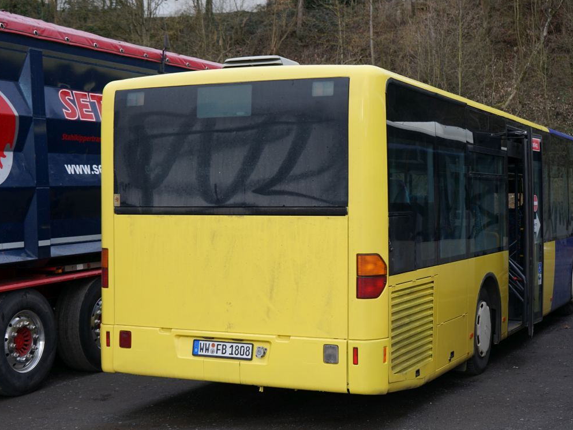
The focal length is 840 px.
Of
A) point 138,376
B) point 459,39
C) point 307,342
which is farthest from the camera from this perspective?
point 459,39

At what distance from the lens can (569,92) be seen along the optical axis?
34585mm

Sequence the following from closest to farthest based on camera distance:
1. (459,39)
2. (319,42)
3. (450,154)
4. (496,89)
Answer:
(450,154)
(459,39)
(496,89)
(319,42)

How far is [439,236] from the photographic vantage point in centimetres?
719

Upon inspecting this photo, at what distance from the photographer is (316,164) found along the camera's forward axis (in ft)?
20.3

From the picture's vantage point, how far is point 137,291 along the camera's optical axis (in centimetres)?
679

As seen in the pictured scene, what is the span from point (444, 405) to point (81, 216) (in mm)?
4167

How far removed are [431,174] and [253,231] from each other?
166cm

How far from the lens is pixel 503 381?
329 inches

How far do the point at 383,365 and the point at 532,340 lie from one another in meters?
5.56

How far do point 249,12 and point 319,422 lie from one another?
37.1m

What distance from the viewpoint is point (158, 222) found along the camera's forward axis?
6.74 m

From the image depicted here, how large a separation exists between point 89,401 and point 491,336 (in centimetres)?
424

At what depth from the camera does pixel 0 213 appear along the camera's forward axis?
7.72 metres

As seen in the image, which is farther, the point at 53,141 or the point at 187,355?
the point at 53,141

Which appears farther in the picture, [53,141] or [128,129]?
[53,141]

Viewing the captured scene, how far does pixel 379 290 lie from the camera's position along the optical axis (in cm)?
605

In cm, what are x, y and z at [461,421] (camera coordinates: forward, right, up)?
(675, 141, -166)

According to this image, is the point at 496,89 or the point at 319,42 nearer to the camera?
the point at 496,89

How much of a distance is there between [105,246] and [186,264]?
81cm

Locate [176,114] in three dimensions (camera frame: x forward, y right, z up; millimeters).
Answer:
(6721, -879, 801)

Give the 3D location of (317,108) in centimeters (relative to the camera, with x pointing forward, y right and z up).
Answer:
(621, 23, 79)

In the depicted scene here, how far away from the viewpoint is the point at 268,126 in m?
6.39
